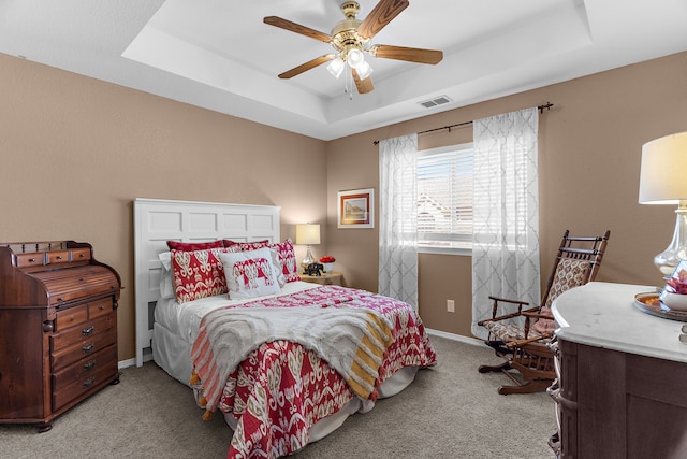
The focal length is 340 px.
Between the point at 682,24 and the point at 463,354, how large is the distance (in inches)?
117

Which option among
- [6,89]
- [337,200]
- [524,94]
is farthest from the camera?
[337,200]

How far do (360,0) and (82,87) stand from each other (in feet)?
7.96

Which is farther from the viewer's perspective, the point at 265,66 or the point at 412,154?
the point at 412,154

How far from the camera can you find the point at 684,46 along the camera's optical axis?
2475 mm

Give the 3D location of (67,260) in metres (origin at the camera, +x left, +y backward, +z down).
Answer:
(2.06, -2.51, 0.23)

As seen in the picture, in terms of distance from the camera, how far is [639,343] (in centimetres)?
85

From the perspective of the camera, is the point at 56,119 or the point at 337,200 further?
the point at 337,200

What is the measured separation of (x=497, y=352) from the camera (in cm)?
274

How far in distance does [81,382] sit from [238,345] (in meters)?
1.37

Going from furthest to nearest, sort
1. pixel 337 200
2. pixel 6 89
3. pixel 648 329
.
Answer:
pixel 337 200 → pixel 6 89 → pixel 648 329

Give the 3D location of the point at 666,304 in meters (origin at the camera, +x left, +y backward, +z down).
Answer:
(-1.03, -1.08, 0.24)

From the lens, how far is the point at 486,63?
294cm

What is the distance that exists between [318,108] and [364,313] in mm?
2752

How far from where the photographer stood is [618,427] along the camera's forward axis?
0.87 m

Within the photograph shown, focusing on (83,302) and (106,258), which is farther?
(106,258)

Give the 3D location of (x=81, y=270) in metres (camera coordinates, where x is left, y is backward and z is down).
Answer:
(1.98, -2.54, 0.31)

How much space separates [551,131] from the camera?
3.12 metres

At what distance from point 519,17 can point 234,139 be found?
3.01m

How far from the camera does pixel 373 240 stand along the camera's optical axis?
4500mm

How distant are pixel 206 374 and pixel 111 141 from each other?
2.29 metres

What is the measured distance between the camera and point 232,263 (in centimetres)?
297
